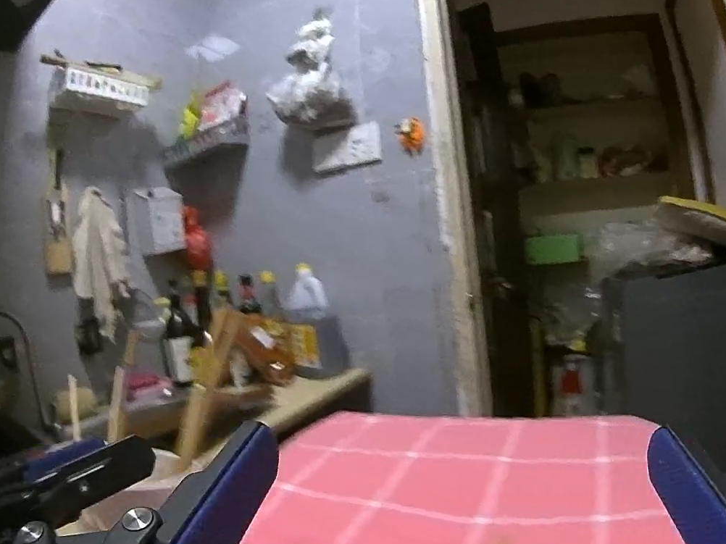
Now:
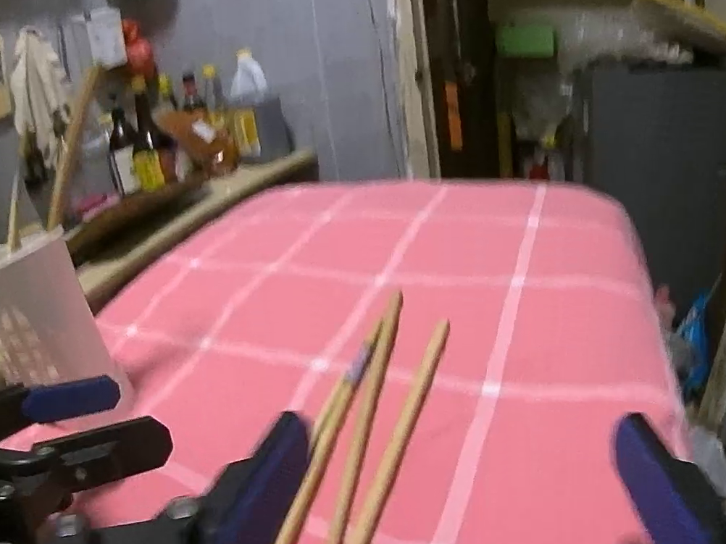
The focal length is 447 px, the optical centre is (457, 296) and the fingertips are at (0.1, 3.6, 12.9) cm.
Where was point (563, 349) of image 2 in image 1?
out of view
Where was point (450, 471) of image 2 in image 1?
out of view
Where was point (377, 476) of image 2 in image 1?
out of view
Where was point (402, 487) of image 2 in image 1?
out of view
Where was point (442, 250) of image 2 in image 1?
[531, 494]
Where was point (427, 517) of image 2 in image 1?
out of view
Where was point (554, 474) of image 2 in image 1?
out of view
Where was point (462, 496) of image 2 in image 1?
out of view
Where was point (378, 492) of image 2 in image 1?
out of view
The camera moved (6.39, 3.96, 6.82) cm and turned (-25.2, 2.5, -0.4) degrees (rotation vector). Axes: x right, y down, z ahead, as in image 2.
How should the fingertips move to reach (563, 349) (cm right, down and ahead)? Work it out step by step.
Match in image 1: out of view, so can't triangulate
Depth: about 25.7 cm
Right of the camera = (x - centre x) * depth / focal length = (563 - 457) * 25.7 / 447 = 6.1 cm
Down from the camera = (y - centre y) * depth / focal length = (349 - 296) * 25.7 / 447 = 3.0 cm
Offset = (right, down, depth) - fingertips = (6.1, 3.0, 25.7) - (0.1, 3.6, 12.9) = (6.0, -0.6, 12.8) cm
Between the fingers? no
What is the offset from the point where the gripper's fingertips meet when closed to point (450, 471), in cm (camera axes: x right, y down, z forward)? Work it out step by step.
Match in image 1: out of view, so can't triangulate
Depth: about 19.2 cm
Right of the camera: about -0.3 cm
Down from the camera: about 8.0 cm
Offset = (right, down, depth) - fingertips = (-0.3, 8.0, 19.2) - (0.1, 3.6, 12.9) = (-0.4, 4.4, 6.3) cm
Between the fingers? no
